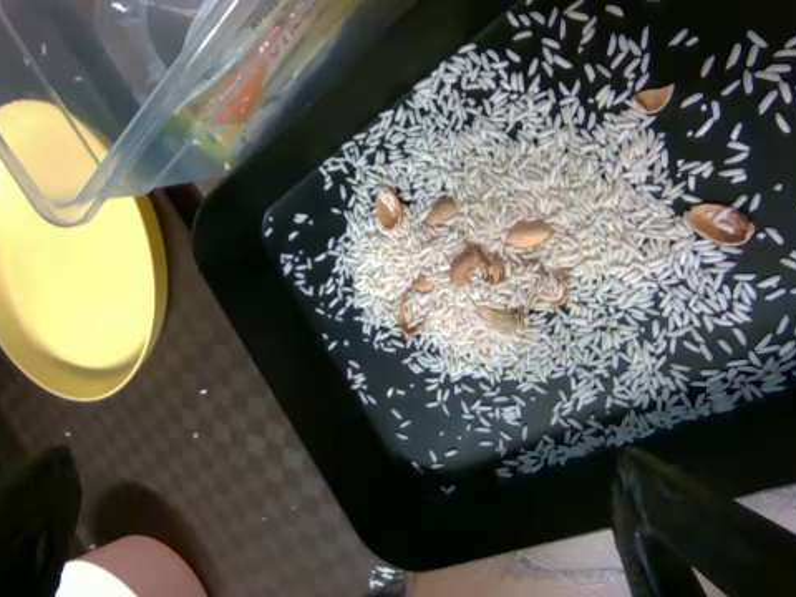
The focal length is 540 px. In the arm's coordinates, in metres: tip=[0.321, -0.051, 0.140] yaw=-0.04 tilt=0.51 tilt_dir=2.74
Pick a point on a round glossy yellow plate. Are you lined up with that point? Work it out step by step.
Round glossy yellow plate: at (70, 282)
Where the gripper would land: (502, 302)
Error right in the image ≈ -0.275 m
Error up in the image ≈ -0.024 m, ignoring height (the point only appears above the landing spot because of the viewpoint)
Image right, in the arm's axes = (cos(yaw), sin(yaw)) = (cos(-0.04), sin(-0.04)) = (0.999, -0.040)
Image up, in the arm's axes = (-sin(yaw), cos(yaw)) = (0.040, 0.999)
Move = error right * image right + error up * image up = -0.275 * (0.999, -0.040) + (-0.024) * (0.040, 0.999) = (-0.276, -0.013) m
New position = tip + move = (0.321, -0.051) + (-0.276, -0.013) = (0.045, -0.064) m
Distance to move = sqrt((-0.276)^2 + (-0.013)^2) = 0.276 m
Lined up (within 0.02 m)? 0.276 >= 0.02, so no
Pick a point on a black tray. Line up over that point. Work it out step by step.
Black tray: at (790, 438)
Where the gripper would land: (502, 302)
Error right in the image ≈ 0.097 m
Error up in the image ≈ -0.031 m
Image right, in the arm's axes = (cos(yaw), sin(yaw)) = (cos(-0.04), sin(-0.04)) = (0.999, -0.040)
Image up, in the arm's axes = (-sin(yaw), cos(yaw)) = (0.040, 0.999)
Move = error right * image right + error up * image up = 0.097 * (0.999, -0.040) + (-0.031) * (0.040, 0.999) = (0.096, -0.035) m
New position = tip + move = (0.321, -0.051) + (0.096, -0.035) = (0.417, -0.086) m
Distance to move = sqrt(0.096^2 + (-0.035)^2) = 0.102 m
Already lined up (within 0.02 m)? 0.102 >= 0.02, so no
